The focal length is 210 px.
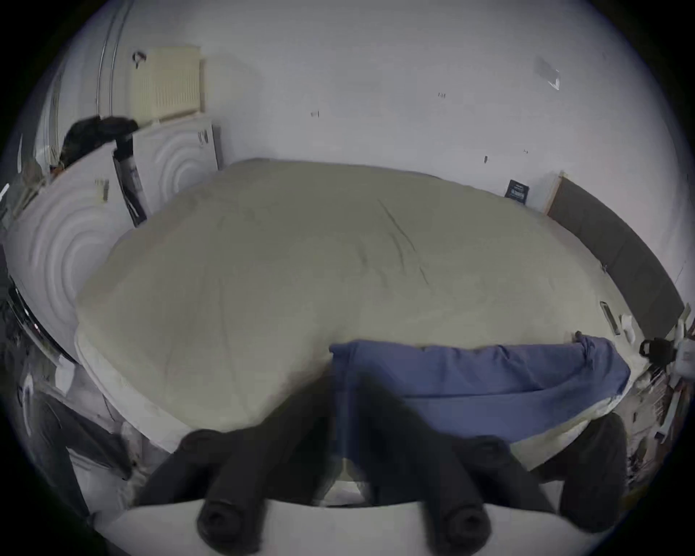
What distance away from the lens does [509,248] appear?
472 millimetres

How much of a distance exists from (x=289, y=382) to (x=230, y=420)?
3.46 inches

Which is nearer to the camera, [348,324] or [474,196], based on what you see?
[348,324]

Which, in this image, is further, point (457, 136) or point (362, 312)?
point (457, 136)

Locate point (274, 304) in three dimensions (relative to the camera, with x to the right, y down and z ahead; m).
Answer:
(-0.108, 0.037, 0.289)

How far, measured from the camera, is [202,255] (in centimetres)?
35.8

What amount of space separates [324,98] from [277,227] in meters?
0.895

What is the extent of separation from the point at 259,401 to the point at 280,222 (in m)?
0.380

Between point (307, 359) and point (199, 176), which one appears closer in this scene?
point (307, 359)

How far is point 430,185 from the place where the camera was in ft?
2.646

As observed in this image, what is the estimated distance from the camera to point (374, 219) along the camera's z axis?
19.18 inches

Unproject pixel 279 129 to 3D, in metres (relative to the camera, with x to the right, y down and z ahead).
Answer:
(-0.387, -0.840, 0.917)

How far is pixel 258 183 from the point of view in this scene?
25.95 inches

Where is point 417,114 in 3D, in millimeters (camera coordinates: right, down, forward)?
(359, -847, 794)

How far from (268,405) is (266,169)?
0.922 metres

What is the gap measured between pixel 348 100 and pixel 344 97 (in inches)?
1.23

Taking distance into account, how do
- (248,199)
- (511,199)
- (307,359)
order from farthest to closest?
(511,199) → (248,199) → (307,359)

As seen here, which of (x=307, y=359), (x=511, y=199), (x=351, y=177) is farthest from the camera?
(x=511, y=199)

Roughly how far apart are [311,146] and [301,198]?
0.658 meters

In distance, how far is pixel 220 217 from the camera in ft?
1.530

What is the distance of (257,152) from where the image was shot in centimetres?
101.1

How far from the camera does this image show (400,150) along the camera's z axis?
3.098 ft

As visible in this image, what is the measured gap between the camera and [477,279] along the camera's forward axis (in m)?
0.358
